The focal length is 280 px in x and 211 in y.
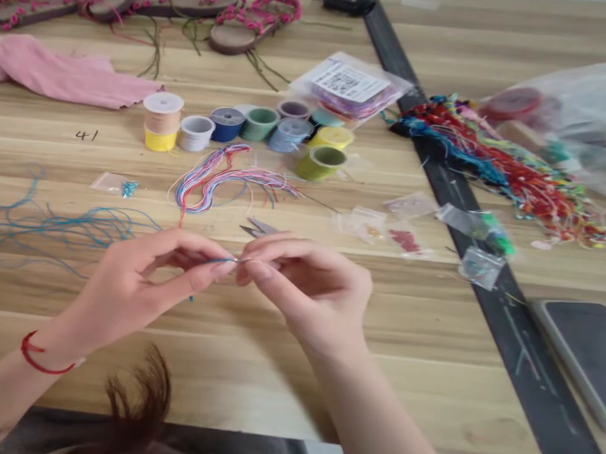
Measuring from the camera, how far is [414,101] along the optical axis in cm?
63.4

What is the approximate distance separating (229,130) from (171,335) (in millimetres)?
362

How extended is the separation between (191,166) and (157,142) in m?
0.065

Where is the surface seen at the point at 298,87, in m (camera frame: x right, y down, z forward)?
(-0.006, -0.224, 0.392)

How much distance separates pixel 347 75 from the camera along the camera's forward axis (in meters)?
0.409

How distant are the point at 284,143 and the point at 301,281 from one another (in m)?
0.296

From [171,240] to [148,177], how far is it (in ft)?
0.778

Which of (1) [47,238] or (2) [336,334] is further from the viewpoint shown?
(1) [47,238]

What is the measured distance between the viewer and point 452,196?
0.533 meters

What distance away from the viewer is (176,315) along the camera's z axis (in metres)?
0.277

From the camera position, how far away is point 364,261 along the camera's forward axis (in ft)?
1.343

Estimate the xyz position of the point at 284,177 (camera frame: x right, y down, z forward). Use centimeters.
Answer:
(-2.4, -9.1, 43.5)

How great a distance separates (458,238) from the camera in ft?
1.611

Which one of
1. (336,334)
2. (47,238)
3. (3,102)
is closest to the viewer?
(336,334)

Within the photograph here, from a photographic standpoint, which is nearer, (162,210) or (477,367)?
(162,210)

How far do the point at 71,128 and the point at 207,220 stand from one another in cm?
28.4

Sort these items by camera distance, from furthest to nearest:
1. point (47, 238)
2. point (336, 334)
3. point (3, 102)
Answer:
point (3, 102), point (47, 238), point (336, 334)

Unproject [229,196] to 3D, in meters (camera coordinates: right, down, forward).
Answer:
(-0.086, -0.055, 0.380)

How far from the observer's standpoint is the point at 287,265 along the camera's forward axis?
239mm

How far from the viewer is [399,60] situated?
2.308 ft

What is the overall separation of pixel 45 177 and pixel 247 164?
0.931ft

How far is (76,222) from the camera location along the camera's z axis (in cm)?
26.7

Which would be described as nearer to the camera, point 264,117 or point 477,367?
point 477,367
